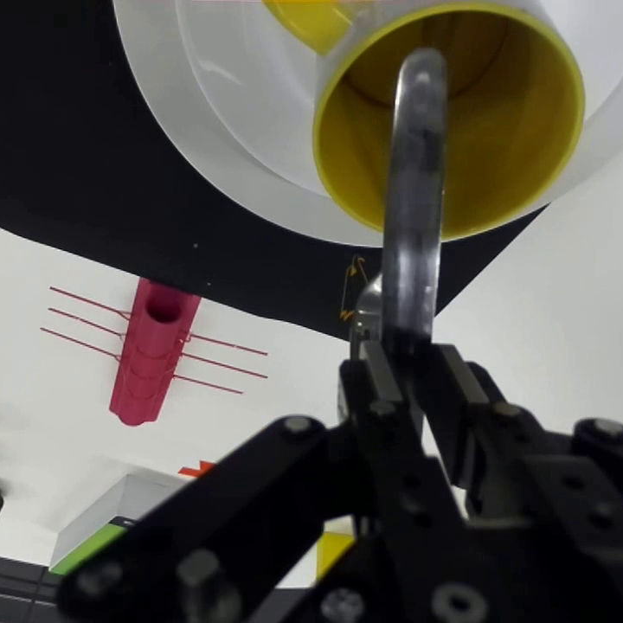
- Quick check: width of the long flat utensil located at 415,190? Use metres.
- It measures about 0.015 m.
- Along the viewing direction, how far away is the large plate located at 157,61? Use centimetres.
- That's 26.3 cm.
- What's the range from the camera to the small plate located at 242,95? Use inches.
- It's about 10.7 in away.
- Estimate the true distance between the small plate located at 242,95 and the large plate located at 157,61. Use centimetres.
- 4.0 cm or so.
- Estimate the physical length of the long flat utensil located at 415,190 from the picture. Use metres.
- I'd put the long flat utensil located at 415,190 at 0.076 m.
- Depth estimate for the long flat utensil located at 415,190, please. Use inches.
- The long flat utensil located at 415,190 sits about 6.2 in away.
